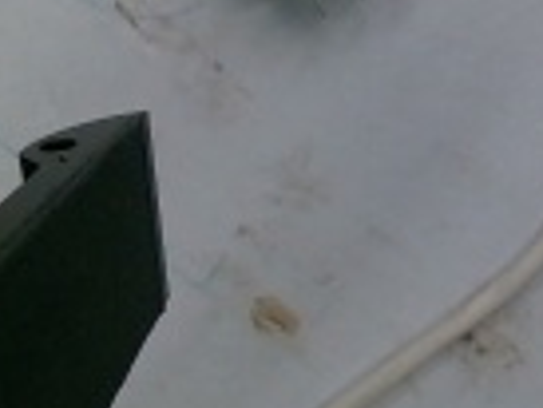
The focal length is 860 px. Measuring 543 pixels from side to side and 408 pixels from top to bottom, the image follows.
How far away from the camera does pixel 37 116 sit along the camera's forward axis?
0.933 ft

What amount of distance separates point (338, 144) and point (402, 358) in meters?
0.069

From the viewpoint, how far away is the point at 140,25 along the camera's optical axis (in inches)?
10.90

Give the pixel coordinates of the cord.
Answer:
[517,279]

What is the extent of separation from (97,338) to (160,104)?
0.189 meters

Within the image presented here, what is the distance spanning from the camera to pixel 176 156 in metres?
0.277

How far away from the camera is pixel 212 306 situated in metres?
0.278

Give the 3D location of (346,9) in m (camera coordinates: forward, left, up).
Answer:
(0.265, -0.024, 0.060)

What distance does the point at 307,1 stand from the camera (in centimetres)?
26.7

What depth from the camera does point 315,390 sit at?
27.3cm

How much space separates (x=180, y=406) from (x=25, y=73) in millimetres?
115

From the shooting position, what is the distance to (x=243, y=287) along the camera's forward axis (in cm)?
27.6

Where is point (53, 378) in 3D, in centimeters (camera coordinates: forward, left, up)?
(8.5, 1.9, -1.6)

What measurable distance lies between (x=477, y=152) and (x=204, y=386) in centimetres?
11.2

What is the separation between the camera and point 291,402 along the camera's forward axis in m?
0.275
